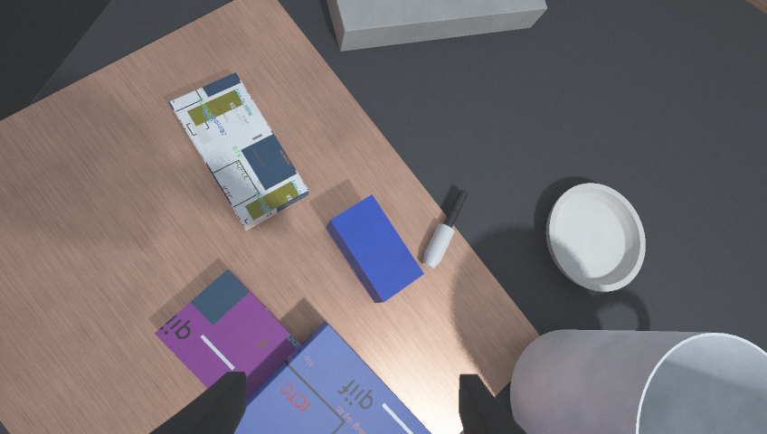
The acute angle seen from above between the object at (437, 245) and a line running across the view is 62°.
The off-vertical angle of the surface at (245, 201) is 90°.
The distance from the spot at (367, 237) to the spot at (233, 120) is 11 cm.
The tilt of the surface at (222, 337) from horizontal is 0°.
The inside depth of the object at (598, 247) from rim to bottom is 1 cm.
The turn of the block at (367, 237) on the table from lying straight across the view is 56°.
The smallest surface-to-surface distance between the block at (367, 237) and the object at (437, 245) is 1 cm.
